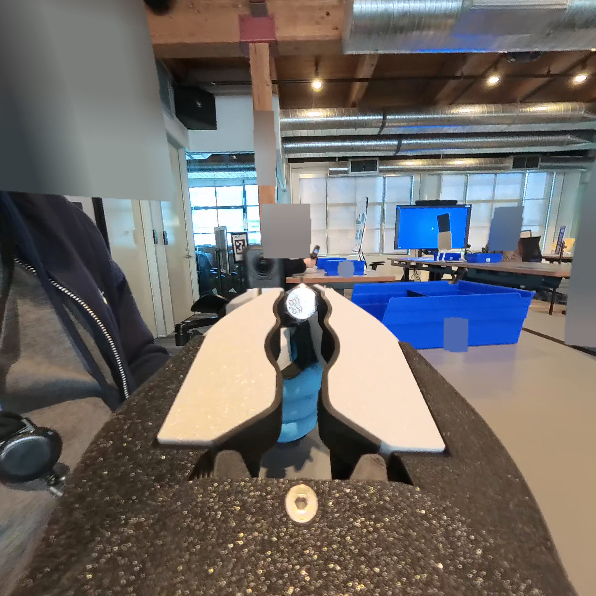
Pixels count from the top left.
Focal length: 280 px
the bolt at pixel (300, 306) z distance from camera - 12.7 cm
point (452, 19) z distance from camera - 214.3 cm
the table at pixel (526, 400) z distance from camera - 33.9 cm
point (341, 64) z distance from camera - 353.2 cm
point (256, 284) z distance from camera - 30.5 cm
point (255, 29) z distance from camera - 262.8 cm
